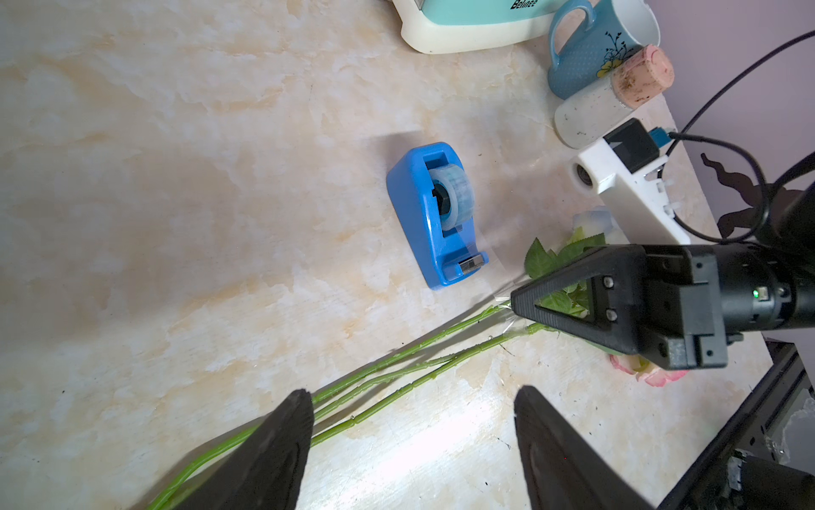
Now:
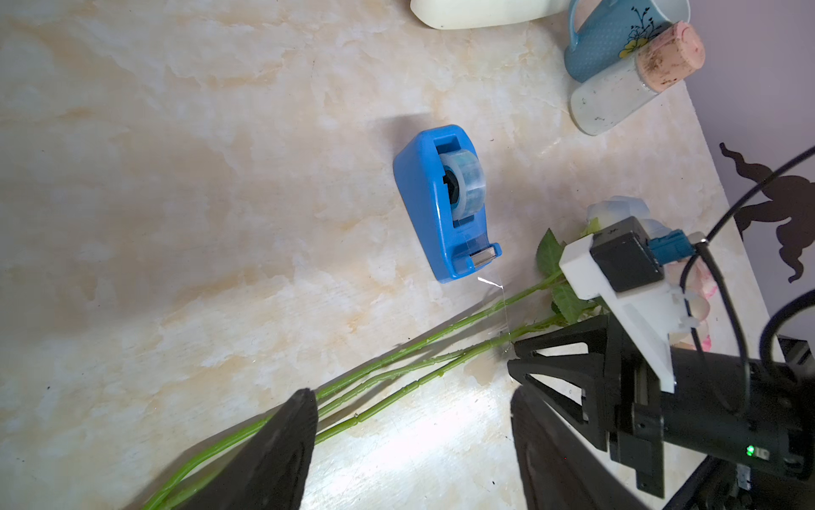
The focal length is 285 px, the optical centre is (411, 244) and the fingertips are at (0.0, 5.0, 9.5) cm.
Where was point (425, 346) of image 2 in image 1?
[419, 351]
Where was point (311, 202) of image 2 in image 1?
[309, 215]
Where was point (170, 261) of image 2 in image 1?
[177, 272]
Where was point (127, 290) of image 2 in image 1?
[137, 299]
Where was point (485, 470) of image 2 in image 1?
[478, 471]
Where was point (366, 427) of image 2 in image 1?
[362, 429]
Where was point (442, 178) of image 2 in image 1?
[432, 191]
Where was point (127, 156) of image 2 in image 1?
[138, 175]
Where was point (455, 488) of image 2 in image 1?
[448, 488]
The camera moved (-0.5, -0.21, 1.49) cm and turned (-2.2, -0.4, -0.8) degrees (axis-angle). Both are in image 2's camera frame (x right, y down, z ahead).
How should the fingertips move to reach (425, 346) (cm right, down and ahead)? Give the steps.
Same point in image 1: (419, 351)
Lens distortion: small
Without the rotation = (419, 351) rotated by (2.2, 0.4, 0.8) degrees = (419, 339)
Disparity in y = 339 - 346 = -7 px, too small to triangulate
Depth ≈ 24.4 cm
Right of the camera ≈ 1.3 cm
Down from the camera ≈ 8.2 cm
From the fingertips = (right, down, depth) - fingertips = (1.3, 8.2, 24.4) - (0.0, 5.0, 9.5) = (1.3, 3.2, 14.9) cm
Would the fingertips close on that exact spot? no
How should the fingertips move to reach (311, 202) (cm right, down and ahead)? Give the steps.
Same point in image 1: (309, 215)
Lens distortion: small
Without the rotation = (309, 215) rotated by (2.2, 0.4, 0.8) degrees = (311, 203)
Disparity in y = 203 - 202 = 1 px, too small to triangulate
Depth ≈ 22.7 cm
Right of the camera = (x - centre x) · depth / focal length = (311 - 411) · 22.7 / 285 = -8.0 cm
Down from the camera = (y - centre y) · depth / focal length = (202 - 244) · 22.7 / 285 = -3.3 cm
From the fingertips = (right, down, depth) - fingertips = (-8.0, -3.3, 22.7) - (0.0, 5.0, 9.5) = (-8.0, -8.3, 13.2) cm
Would the fingertips close on that exact spot? no
